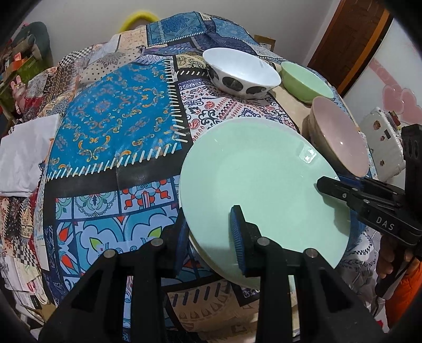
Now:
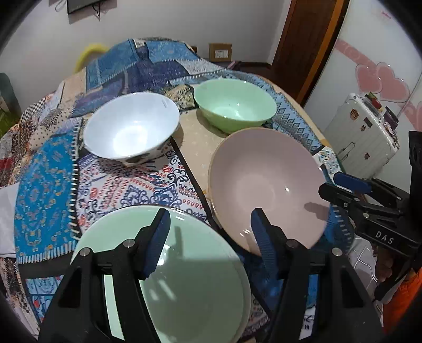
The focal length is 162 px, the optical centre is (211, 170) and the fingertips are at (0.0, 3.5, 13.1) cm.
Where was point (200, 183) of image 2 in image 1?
[295, 121]
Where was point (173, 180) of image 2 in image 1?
[277, 115]
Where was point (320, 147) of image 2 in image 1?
[357, 130]
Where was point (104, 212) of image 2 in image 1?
[222, 121]
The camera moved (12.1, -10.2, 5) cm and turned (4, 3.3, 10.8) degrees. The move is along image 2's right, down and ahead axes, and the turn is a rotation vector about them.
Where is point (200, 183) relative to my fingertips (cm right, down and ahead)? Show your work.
Same point in image 1: (295, 121)
Lens distortion: too large to triangulate
Depth ≈ 19.4 cm
Right of the camera = (x − centre x) × depth ÷ focal length = (200 − 211) × 19.4 ÷ 162 = -1.3 cm
Down from the camera = (y − centre y) × depth ÷ focal length = (183 − 170) × 19.4 ÷ 162 = 1.6 cm
Offset = (right, down, depth) − fingertips = (-1.3, 1.6, 19.4) − (0.0, 3.5, 13.1) = (-1.3, -1.9, 6.3) cm
Between the fingers? no
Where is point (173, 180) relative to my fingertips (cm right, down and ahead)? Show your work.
Same point in image 1: (277, 115)
Lens distortion: too large to triangulate
Depth ≈ 19.4 cm
Right of the camera = (x − centre x) × depth ÷ focal length = (173 − 211) × 19.4 ÷ 162 = -4.6 cm
Down from the camera = (y − centre y) × depth ÷ focal length = (180 − 170) × 19.4 ÷ 162 = 1.2 cm
Offset = (right, down, depth) − fingertips = (-4.6, 1.2, 19.4) − (0.0, 3.5, 13.1) = (-4.6, -2.3, 6.3) cm
Between the fingers? no
